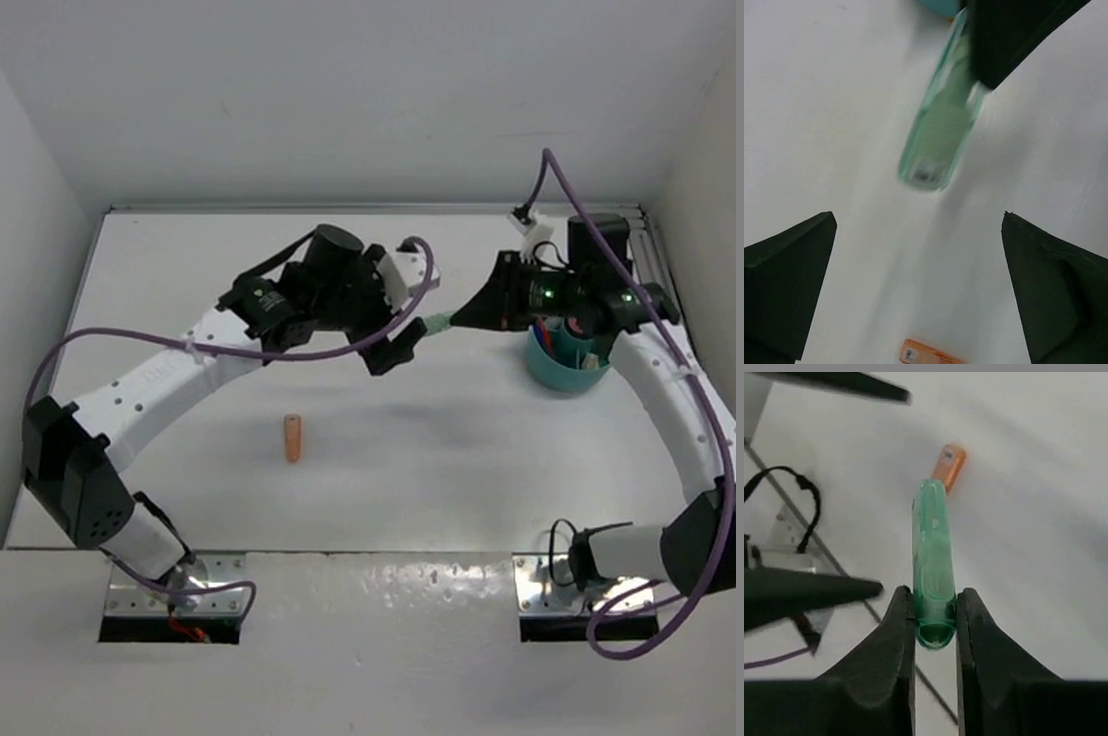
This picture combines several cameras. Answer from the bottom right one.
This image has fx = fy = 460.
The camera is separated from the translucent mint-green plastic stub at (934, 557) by 14.8 cm.
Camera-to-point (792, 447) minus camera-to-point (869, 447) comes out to 13.0 cm.
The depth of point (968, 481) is 47.5 cm.
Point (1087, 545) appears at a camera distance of 38.6 cm.
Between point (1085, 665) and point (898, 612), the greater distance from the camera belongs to point (1085, 665).
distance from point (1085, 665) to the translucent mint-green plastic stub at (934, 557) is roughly 28.7 cm
